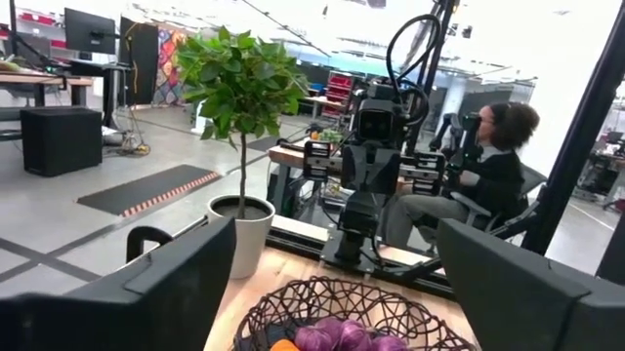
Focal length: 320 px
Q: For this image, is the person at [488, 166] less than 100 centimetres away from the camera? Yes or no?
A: no
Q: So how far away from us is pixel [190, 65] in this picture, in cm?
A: 50.0 centimetres
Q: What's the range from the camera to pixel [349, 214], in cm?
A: 72.6 centimetres
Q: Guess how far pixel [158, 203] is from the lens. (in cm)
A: 287.9 centimetres
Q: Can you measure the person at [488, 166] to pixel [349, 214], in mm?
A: 1404 millimetres
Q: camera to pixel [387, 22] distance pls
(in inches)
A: 192.9 inches
